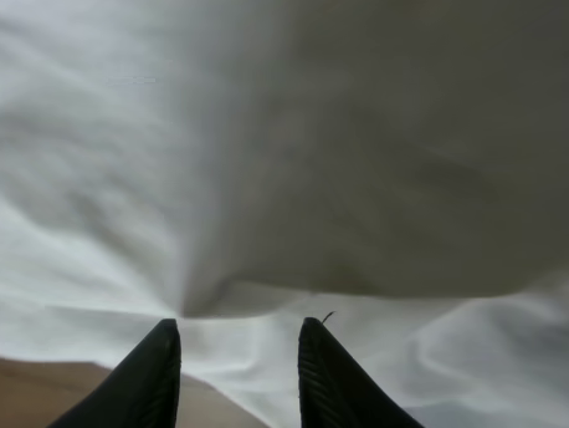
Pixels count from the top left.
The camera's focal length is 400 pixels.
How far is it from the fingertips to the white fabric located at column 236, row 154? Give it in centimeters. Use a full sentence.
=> The Euclidean distance from the gripper fingertips to the white fabric located at column 236, row 154 is 5.7 cm.
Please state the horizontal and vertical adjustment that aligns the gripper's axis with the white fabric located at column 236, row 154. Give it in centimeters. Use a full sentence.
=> In the tool frame, pointing the fingers straight at the white fabric located at column 236, row 154 calls for a shift of 0.1 cm to the left and 3.3 cm up.
